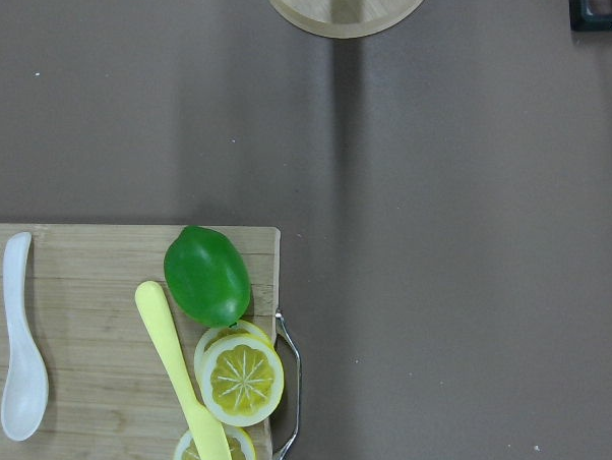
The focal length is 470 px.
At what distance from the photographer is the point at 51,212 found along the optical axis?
384 mm

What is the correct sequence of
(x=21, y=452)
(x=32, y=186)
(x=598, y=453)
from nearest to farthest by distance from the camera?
(x=598, y=453)
(x=21, y=452)
(x=32, y=186)

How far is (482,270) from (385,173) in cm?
10.1

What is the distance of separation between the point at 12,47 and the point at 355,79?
0.971ft

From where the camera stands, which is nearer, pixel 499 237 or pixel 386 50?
pixel 499 237

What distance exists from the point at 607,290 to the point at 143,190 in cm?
35.6

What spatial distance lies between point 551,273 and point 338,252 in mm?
155

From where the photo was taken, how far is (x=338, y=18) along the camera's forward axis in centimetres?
36.8

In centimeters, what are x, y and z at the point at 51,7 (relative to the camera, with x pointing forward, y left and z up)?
(40.3, 22.0, 19.2)

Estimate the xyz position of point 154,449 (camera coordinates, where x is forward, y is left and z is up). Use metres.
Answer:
(0.339, 0.109, -0.157)

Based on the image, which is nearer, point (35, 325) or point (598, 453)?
point (598, 453)

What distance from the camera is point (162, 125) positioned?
1.253 feet

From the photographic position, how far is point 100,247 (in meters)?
0.36

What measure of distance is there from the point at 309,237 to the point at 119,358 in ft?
0.55

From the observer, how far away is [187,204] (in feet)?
1.22

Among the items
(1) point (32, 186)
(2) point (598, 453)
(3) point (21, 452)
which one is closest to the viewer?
(2) point (598, 453)

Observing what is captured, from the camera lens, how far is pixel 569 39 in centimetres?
35.5

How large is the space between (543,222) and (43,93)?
0.41 m

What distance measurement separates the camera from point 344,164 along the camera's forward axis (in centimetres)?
36.4

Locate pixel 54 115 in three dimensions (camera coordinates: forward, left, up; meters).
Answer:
(0.392, 0.210, 0.096)

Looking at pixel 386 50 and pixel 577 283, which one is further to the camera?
pixel 386 50

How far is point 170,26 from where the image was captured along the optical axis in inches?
15.35

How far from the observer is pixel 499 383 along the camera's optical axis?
33.6 centimetres
